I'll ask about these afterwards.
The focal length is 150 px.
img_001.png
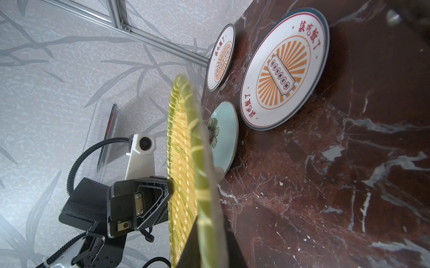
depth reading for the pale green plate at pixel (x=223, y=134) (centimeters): 40.0
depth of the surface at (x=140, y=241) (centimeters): 65.8
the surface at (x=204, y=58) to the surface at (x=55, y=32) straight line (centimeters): 58.0
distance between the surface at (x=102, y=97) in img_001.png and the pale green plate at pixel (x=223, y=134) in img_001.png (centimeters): 54.4
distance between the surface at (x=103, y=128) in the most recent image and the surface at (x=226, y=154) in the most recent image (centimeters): 43.7
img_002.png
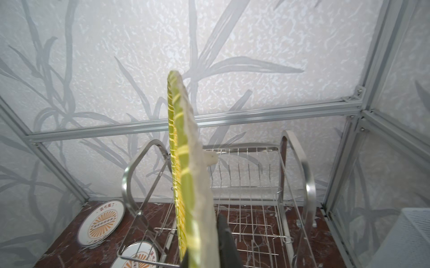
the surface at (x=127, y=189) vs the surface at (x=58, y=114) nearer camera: surface at (x=127, y=189)
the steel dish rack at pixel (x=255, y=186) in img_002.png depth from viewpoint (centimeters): 62.7
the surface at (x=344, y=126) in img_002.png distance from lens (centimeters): 43.2
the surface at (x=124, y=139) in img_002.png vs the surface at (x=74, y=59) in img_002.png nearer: surface at (x=74, y=59) in img_002.png
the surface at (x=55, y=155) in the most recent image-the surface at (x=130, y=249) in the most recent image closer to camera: surface at (x=130, y=249) in the most recent image
